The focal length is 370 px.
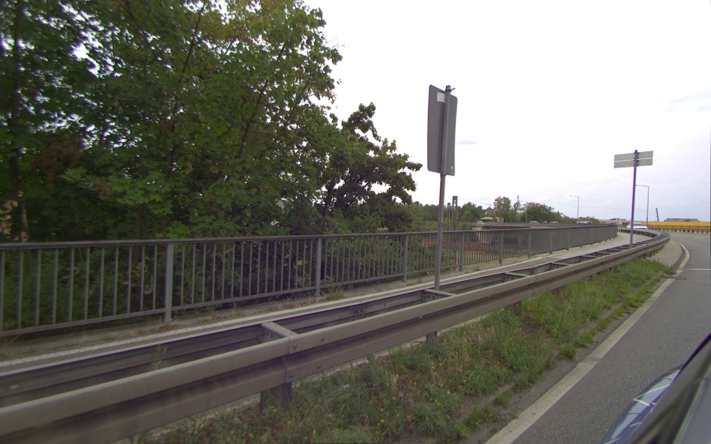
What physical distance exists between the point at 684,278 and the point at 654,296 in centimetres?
341

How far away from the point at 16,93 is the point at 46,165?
1.24 m

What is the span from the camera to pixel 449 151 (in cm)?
413

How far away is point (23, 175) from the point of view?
278 inches

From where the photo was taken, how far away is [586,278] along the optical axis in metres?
7.06

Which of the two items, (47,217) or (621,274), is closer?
(47,217)

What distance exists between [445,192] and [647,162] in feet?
34.8

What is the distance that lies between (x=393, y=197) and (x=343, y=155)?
7108 millimetres

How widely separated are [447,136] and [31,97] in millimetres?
8438

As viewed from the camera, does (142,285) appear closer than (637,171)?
Yes

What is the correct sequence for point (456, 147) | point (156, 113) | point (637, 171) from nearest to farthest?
point (456, 147), point (156, 113), point (637, 171)

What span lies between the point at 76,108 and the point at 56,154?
939 mm

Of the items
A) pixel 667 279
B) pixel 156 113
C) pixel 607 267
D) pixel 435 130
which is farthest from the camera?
pixel 667 279

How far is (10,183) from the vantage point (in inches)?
317

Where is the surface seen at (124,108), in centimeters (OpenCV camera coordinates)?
(-401, -185, 650)

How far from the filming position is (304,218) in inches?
385

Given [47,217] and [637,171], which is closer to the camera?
[47,217]

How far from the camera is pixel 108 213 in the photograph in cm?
686

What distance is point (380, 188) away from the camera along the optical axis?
45.3 feet

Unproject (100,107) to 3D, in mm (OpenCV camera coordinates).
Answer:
(-4536, -1927, 6662)

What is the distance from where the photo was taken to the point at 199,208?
6139mm

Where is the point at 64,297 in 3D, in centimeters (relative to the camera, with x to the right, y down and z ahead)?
(-911, 245, 1170)

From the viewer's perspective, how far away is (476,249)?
9.90 meters
